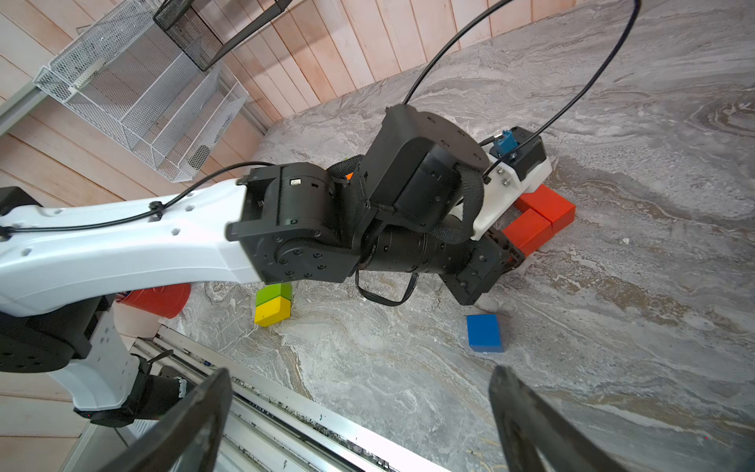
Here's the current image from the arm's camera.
Operator: I need to center on the green brick at pixel (284, 292). Shift left or right?
A) right
B) left
Robot: B)
Operator: Hey, is the orange brick at pixel (531, 231) within 23 cm of your fingertips right now?
A) No
B) Yes
Robot: A)
Operator: Find the left/right offset of the blue cube at pixel (483, 330) relative to the tips of the gripper.
A) 13 cm to the right
B) 13 cm to the left
Robot: A)
Operator: Robot self-check: advance 60 cm in gripper direction; still short of the green brick at pixel (284, 292)?
A) No
B) Yes
Robot: A)
Operator: The blue cube at pixel (483, 330): still ahead of the fingertips after they advance 25 cm in the direction they face?
A) No
B) Yes
Robot: A)
